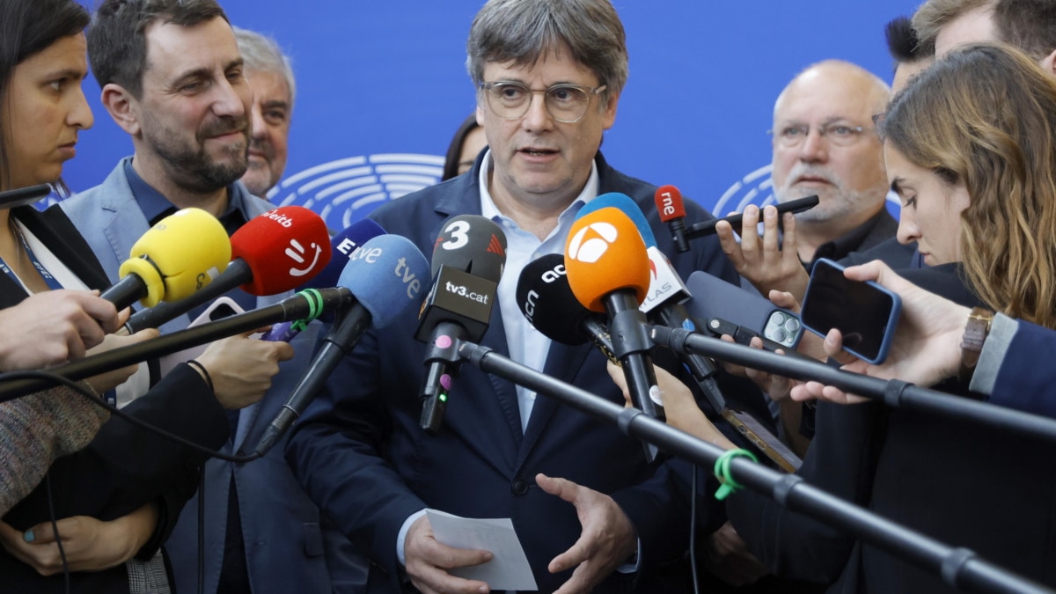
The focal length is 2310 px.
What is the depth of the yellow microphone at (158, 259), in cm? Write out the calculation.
Edges: (117, 310), (218, 220)
True span across the line of sight ~ 13.2 cm
Span in pixels = sqrt((218 - 117)**2 + (310 - 220)**2) = 135 px
Distance from the camera = focal length * true span / span in pixels = 2310 * 13.2 / 135 = 225.9 cm
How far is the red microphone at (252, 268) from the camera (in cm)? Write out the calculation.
Edges: (126, 327), (326, 227)
True span across the line of sight ~ 23.0 cm
Span in pixels = sqrt((326 - 126)**2 + (327 - 227)**2) = 224 px
Distance from the camera = focal length * true span / span in pixels = 2310 * 23.0 / 224 = 237.2 cm
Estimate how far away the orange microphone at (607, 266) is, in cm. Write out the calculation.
Edges: (604, 207), (604, 312)
True span across the line of sight ~ 10.2 cm
Span in pixels = 312 - 207 = 105 px
Distance from the camera = focal length * true span / span in pixels = 2310 * 10.2 / 105 = 224.4 cm
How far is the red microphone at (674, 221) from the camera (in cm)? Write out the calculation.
Edges: (664, 185), (683, 252)
True span across the line of sight ~ 8.2 cm
Span in pixels = sqrt((683 - 664)**2 + (252 - 185)**2) = 70 px
Distance from the camera = focal length * true span / span in pixels = 2310 * 8.2 / 70 = 270.6 cm
